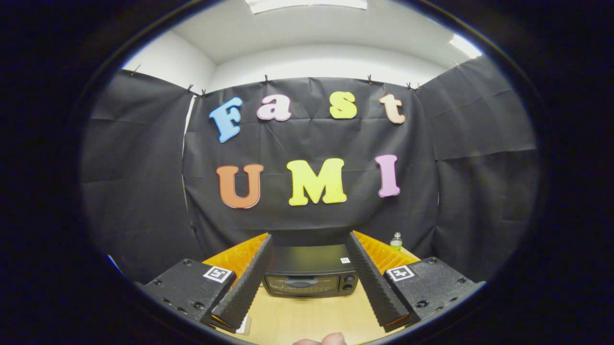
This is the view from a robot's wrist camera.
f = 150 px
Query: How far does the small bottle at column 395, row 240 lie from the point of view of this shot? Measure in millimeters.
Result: 613
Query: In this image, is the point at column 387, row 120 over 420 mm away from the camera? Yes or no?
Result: Yes.
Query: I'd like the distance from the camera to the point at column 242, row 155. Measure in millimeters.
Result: 895
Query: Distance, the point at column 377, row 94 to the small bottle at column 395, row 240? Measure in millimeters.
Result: 1166
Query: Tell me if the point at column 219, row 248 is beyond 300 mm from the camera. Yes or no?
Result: Yes.
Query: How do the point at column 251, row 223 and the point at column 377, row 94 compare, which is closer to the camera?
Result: point at column 251, row 223
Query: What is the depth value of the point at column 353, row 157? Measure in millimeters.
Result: 932
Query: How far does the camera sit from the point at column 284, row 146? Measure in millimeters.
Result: 917
